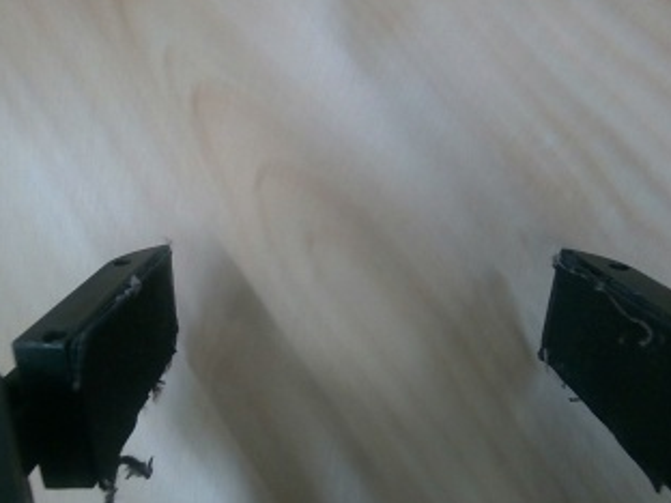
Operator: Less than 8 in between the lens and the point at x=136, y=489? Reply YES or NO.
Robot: YES
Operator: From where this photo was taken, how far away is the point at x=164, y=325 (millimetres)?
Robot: 89 mm
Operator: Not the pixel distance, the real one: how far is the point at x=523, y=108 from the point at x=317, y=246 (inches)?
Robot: 2.6 in
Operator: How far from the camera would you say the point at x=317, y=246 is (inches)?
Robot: 4.7 in
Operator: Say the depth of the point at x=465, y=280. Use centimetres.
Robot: 11.7 cm
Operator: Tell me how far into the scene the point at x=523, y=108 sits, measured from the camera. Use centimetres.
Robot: 12.5 cm
